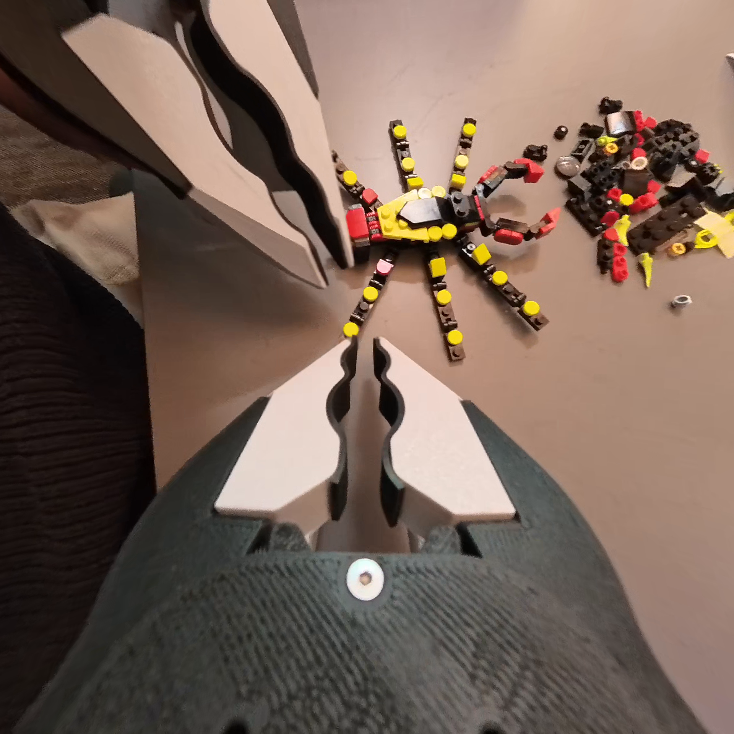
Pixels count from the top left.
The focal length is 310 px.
Q: Along the viewing direction, how far away is the spot at pixel (694, 311)? Give it in meters.
A: 0.187 metres.
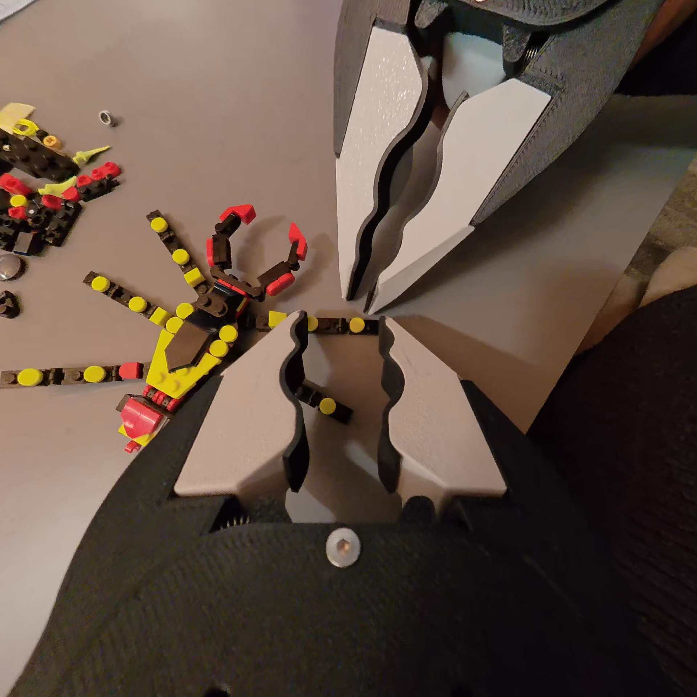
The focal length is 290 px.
Q: Along the viewing direction, how far away is the spot at pixel (428, 444)? Give it in meters.
A: 0.073 metres.
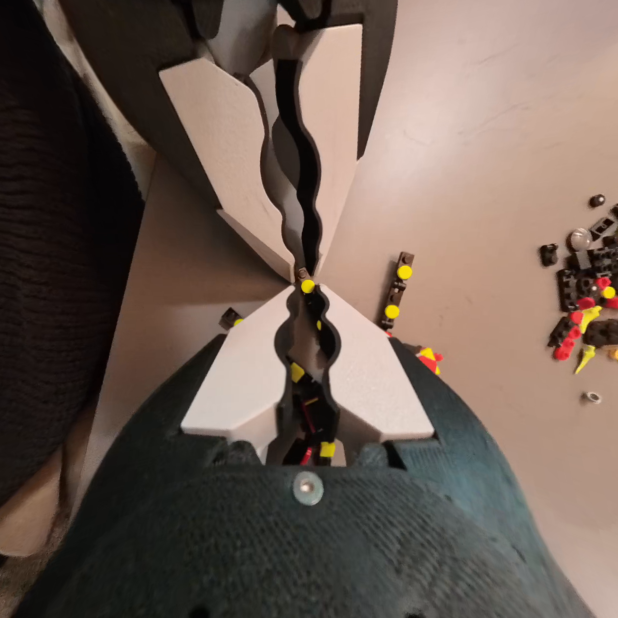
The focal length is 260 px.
Q: Along the viewing direction, how far away is the spot at pixel (326, 175)? Give it in meters.
A: 0.108 metres.
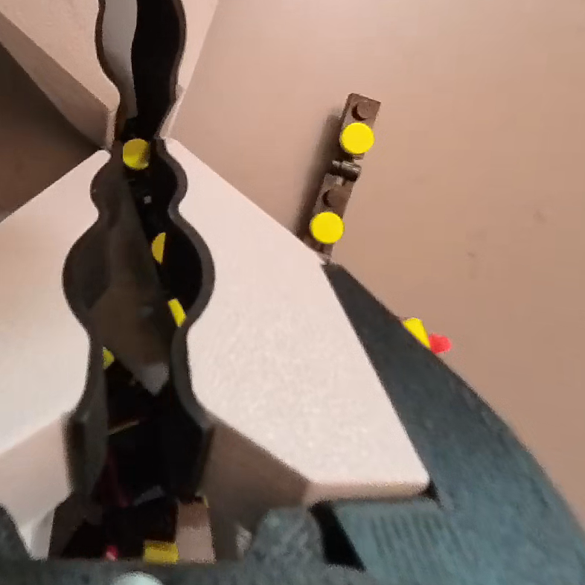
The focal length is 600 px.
Q: Along the viewing direction, how far away is the spot at pixel (396, 95)? Give it in meters.
A: 0.174 metres.
